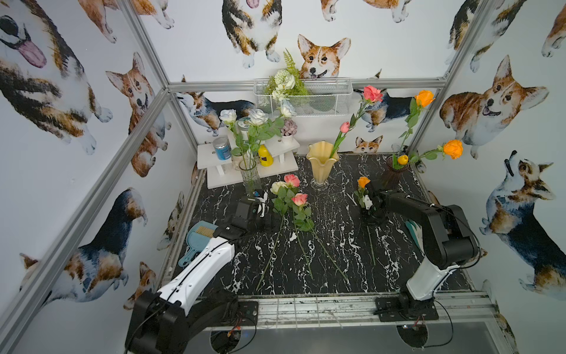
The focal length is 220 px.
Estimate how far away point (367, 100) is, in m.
0.832
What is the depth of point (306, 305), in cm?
77.8
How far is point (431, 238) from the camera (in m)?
0.505
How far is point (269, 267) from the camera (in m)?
0.853
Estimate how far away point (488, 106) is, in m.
0.779
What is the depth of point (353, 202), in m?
1.047
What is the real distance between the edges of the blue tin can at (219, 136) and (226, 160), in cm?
11.0
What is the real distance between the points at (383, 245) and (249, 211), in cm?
59.1
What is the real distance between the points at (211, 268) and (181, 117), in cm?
80.7
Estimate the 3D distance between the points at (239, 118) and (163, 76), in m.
0.336
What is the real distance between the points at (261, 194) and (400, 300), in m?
0.558
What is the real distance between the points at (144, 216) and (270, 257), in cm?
48.8
